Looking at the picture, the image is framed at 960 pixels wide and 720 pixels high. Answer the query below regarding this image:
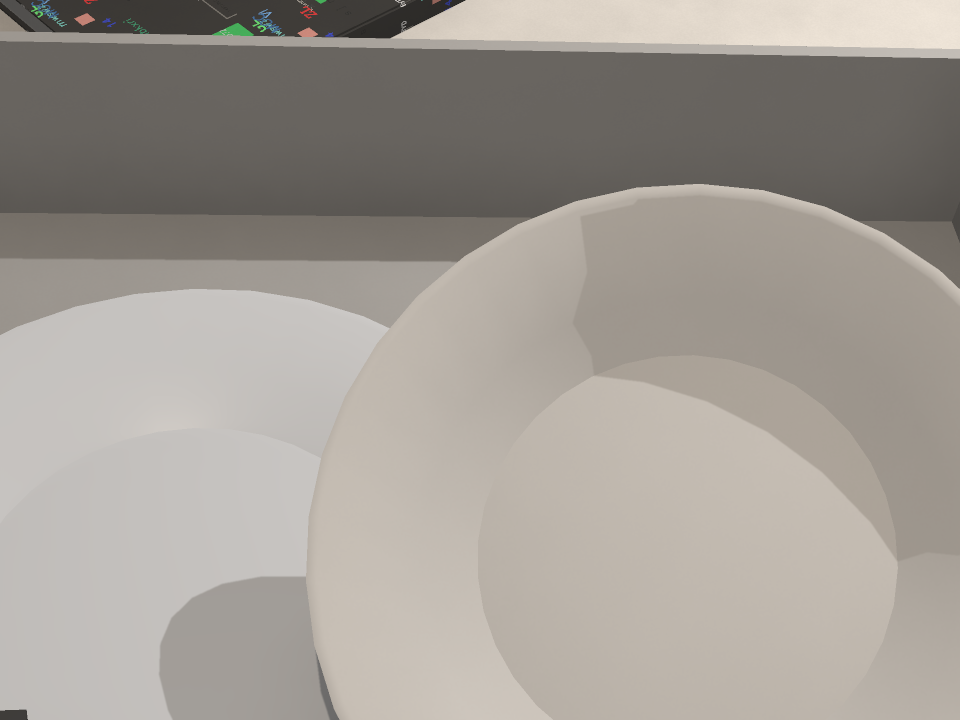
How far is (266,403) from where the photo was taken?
459 millimetres

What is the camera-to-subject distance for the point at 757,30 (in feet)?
2.043

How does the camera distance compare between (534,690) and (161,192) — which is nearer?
(534,690)

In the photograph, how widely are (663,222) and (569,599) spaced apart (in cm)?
10.0

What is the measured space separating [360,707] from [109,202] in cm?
22.8

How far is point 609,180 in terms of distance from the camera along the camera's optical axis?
0.522 m

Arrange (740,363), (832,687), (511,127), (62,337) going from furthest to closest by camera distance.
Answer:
(511,127) → (62,337) → (740,363) → (832,687)

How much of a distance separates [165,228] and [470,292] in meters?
0.165

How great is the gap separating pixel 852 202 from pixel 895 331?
16.7 cm

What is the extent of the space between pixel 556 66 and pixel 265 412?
145mm

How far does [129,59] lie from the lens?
1.557 ft

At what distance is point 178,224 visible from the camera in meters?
0.521

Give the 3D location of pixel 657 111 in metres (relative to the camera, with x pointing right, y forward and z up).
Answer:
(0.059, 0.501, 0.083)

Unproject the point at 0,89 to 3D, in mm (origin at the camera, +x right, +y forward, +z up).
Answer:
(-153, 481, 86)

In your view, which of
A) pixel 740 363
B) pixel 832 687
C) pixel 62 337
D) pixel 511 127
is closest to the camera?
pixel 832 687

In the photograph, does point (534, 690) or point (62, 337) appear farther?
point (62, 337)

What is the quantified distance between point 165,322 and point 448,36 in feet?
0.662

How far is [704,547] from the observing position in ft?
1.256

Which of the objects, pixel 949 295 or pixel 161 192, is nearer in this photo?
pixel 949 295

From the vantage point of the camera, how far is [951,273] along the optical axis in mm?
527

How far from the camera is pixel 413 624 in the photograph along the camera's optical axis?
382mm

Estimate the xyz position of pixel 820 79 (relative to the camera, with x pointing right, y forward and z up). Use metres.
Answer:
(0.112, 0.494, 0.092)

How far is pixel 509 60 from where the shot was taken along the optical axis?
1.582ft
